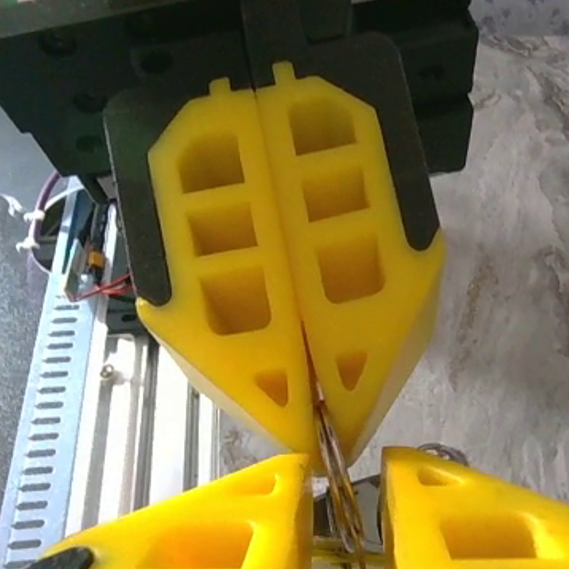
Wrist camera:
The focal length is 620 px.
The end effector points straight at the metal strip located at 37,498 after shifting nineteen centimetres left and twenty-three centimetres down.
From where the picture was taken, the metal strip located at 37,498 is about thirty-eight centimetres away.
